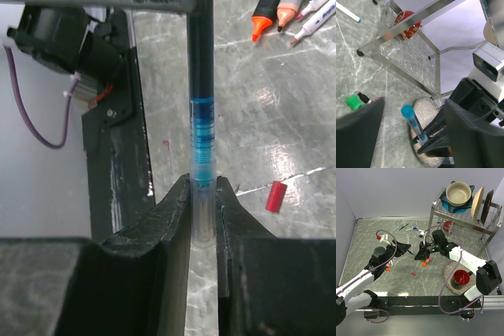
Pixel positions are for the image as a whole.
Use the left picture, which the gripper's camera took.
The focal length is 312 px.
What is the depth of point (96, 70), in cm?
44.7
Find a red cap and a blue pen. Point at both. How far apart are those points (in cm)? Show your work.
Red cap: at (275, 196), depth ≈ 31.0 cm
Blue pen: at (201, 130), depth ≈ 12.2 cm
Offset in the image plane ≈ 8.7 cm
Depth offset = 31.0 - 12.2 = 18.8 cm
Distance = √(offset in the image plane² + depth offset²) = √(8.7² + 18.8²) = 20.7 cm
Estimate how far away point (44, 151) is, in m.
0.550
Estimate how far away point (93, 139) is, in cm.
48.5
